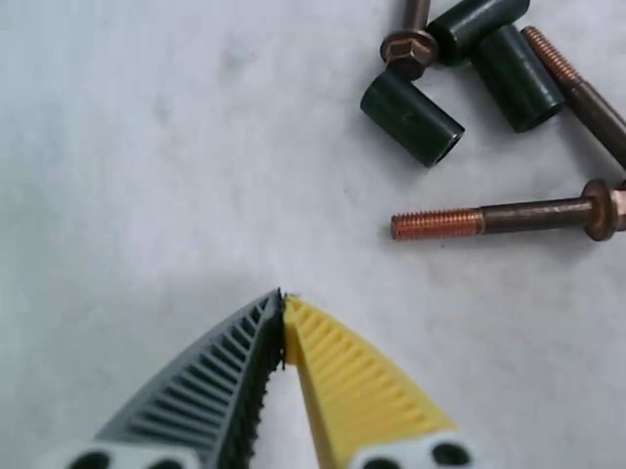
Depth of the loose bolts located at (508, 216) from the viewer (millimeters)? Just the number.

138

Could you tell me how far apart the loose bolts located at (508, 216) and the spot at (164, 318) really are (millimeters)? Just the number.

114

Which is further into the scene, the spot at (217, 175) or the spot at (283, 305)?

spot at (217, 175)

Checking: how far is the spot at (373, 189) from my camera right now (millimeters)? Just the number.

151

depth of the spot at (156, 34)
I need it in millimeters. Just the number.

168

